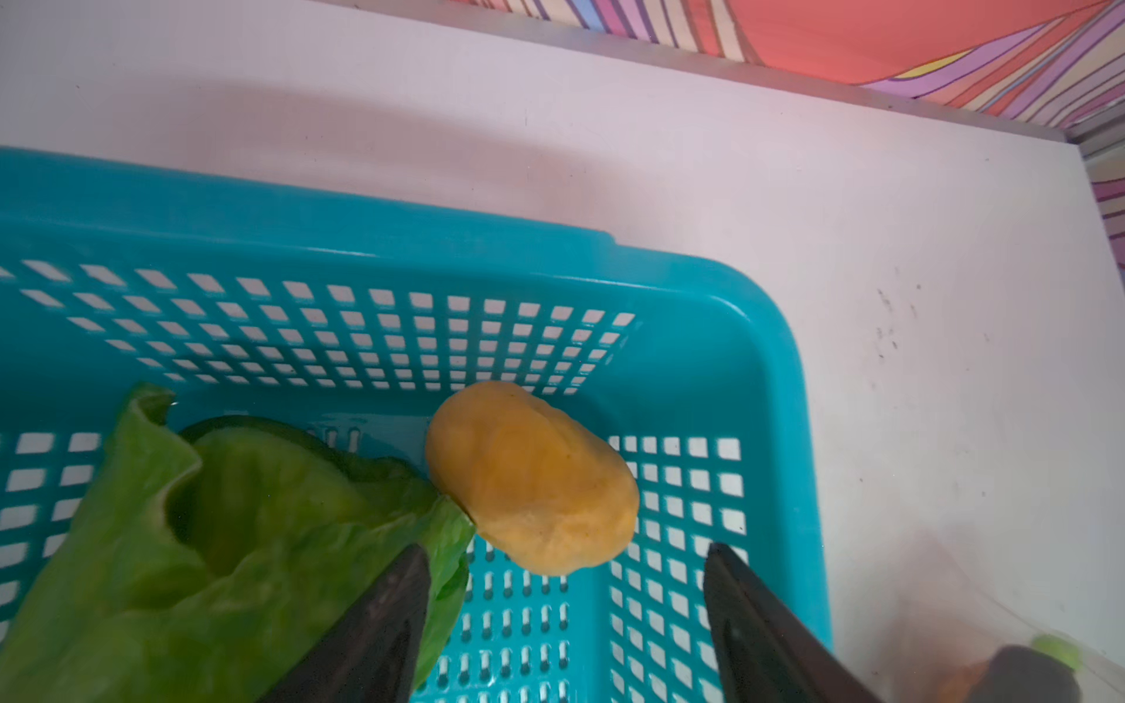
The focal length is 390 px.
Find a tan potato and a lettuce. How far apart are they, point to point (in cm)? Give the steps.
Tan potato: at (545, 487), depth ~ 13.7 cm
Lettuce: at (236, 528), depth ~ 9.5 cm
Gap across the image ~ 7.3 cm
Depth gap = 13.7 - 9.5 = 4.2 cm
Straight-line distance = sqrt(gap across the image**2 + depth gap**2) = sqrt(7.3**2 + 4.2**2) = 8.4 cm
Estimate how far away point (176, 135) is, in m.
0.188
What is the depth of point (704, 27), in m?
0.292
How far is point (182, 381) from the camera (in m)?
0.154
